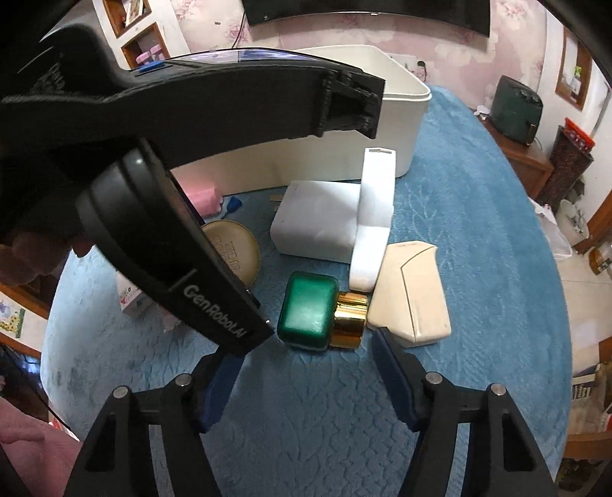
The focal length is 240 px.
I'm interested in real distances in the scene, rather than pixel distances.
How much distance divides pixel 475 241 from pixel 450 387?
0.14m

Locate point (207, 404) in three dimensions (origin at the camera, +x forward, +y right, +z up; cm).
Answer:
(6.5, -3.4, -4.5)

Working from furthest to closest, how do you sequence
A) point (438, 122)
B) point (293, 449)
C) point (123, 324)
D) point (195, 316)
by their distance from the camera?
1. point (438, 122)
2. point (123, 324)
3. point (293, 449)
4. point (195, 316)

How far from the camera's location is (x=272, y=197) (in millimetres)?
201

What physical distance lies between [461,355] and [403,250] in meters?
0.08

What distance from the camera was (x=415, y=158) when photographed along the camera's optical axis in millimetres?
205

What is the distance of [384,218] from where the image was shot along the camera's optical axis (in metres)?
0.13

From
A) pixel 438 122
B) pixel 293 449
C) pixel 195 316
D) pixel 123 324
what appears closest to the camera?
pixel 195 316

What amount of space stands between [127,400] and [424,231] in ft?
0.66

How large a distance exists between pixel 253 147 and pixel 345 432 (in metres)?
0.20

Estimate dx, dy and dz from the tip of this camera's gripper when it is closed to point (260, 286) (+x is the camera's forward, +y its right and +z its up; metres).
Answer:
(0.034, -0.035, 0.025)

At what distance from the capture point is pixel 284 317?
113 millimetres

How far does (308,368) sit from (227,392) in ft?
0.19

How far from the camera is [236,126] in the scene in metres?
0.05

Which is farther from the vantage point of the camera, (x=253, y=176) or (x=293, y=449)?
(x=253, y=176)

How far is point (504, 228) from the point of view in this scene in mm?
153

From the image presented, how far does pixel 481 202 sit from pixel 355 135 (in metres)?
0.13

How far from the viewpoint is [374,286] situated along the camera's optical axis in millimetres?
130

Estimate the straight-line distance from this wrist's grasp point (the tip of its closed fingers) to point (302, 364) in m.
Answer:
0.02

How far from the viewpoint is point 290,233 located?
0.485ft

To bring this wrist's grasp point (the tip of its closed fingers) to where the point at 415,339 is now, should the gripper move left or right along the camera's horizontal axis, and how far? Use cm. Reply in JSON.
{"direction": "right", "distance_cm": 5.3}

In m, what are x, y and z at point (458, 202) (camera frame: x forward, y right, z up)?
(0.172, 0.130, 0.059)

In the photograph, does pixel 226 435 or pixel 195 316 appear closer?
pixel 195 316

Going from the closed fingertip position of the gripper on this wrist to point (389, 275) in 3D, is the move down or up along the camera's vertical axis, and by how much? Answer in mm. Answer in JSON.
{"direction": "up", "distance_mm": 34}

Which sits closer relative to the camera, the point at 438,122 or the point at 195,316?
the point at 195,316

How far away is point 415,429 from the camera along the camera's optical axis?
2.32 inches

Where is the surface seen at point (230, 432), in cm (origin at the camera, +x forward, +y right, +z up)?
(11.7, -5.0, -10.2)
